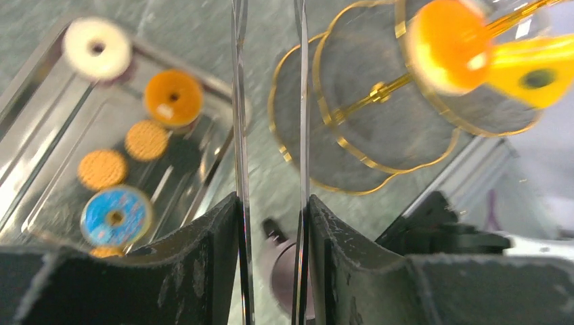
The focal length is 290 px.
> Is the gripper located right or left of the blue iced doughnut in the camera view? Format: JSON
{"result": "right"}
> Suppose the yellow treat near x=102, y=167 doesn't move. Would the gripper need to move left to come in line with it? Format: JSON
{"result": true}
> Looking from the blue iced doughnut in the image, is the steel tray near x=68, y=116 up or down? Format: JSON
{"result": "up"}
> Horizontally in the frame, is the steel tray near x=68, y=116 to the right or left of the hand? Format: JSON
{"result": "left"}
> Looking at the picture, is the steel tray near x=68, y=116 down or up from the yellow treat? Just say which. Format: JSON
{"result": "up"}
